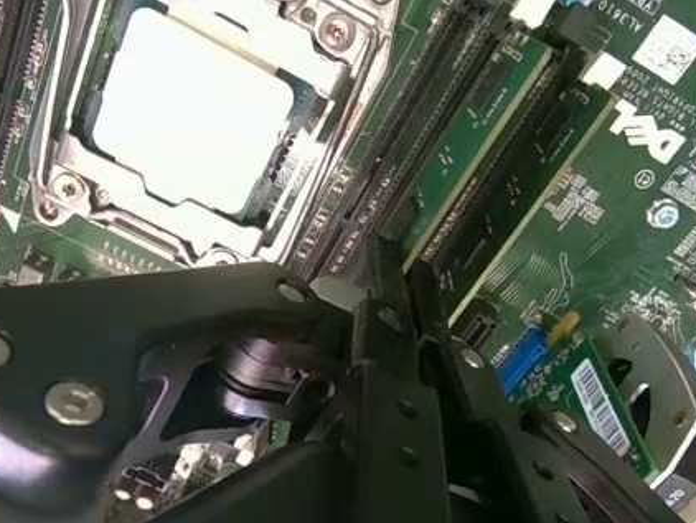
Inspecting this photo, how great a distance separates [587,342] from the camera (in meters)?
0.17

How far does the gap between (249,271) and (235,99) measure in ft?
0.21

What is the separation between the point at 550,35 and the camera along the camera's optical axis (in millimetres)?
146

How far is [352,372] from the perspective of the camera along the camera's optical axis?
0.10m

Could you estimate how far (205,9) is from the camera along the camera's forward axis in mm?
156

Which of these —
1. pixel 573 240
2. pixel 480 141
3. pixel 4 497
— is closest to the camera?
pixel 4 497

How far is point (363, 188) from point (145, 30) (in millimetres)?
66

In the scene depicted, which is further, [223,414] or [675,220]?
[675,220]

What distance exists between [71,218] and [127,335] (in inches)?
4.54

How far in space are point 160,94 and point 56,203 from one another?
4.8cm

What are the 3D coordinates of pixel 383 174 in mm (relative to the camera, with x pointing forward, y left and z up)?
(176, -9, 23)

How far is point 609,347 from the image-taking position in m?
0.16

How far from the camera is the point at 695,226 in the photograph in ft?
0.58

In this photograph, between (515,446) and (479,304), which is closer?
(515,446)

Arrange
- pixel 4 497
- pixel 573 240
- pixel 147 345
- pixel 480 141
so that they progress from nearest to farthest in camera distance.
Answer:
pixel 4 497 < pixel 147 345 < pixel 480 141 < pixel 573 240

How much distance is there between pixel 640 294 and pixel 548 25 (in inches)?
3.31

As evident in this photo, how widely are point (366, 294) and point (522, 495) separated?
62mm

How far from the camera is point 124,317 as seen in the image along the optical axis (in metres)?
0.09

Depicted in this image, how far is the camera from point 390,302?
133 mm

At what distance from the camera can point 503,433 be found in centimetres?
10.1

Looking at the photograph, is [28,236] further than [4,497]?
Yes

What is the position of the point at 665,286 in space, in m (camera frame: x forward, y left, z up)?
(0.185, -0.090, -0.007)

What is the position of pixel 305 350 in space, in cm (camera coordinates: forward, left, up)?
(11.7, 0.8, -1.6)
